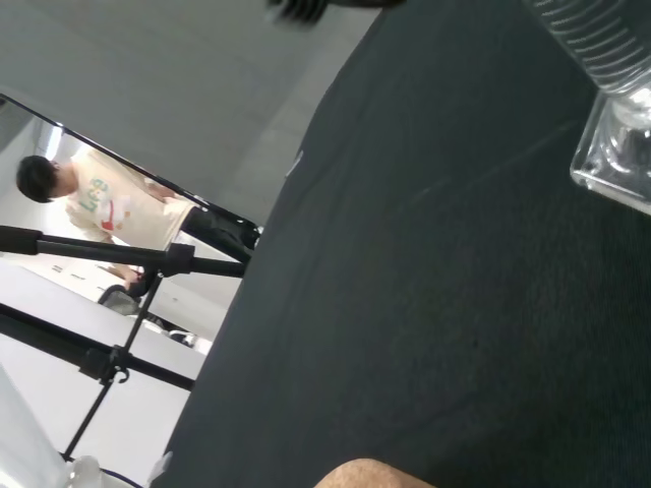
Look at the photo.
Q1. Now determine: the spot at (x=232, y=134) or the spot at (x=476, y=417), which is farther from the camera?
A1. Looking at the spot at (x=232, y=134) and the spot at (x=476, y=417), the one further back is the spot at (x=232, y=134).

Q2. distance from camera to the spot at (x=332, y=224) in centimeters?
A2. Seen from the camera, the spot at (x=332, y=224) lies at a depth of 43.8 cm.

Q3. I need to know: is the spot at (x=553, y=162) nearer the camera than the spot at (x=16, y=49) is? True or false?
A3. True

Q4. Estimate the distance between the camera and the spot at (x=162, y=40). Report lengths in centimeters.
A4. Looking through the camera, the spot at (x=162, y=40) is about 127.4 cm away.

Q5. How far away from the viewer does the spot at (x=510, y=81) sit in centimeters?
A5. The spot at (x=510, y=81) lies at roughly 27.7 cm from the camera.

